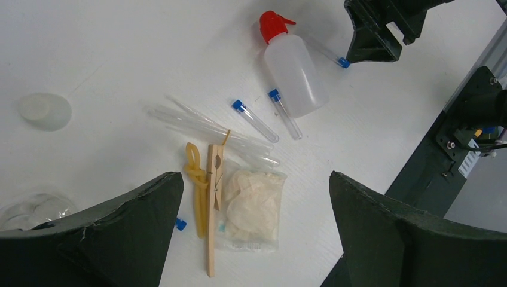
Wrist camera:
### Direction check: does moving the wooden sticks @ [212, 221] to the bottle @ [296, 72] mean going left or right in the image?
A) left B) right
B

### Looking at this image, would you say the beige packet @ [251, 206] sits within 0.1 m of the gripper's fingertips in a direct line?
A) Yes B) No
B

